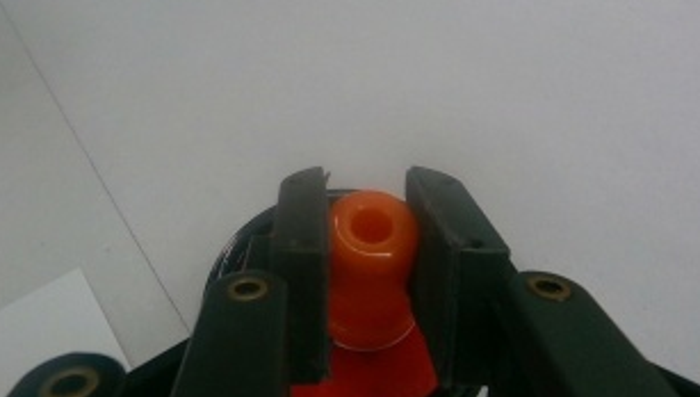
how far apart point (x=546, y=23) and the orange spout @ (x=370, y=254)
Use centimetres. 17.5
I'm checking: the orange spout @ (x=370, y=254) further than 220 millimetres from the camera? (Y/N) N
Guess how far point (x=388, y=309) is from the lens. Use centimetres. 9.3
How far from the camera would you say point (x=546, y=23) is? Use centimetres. 21.8
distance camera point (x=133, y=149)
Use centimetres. 16.4
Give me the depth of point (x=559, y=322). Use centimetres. 6.4
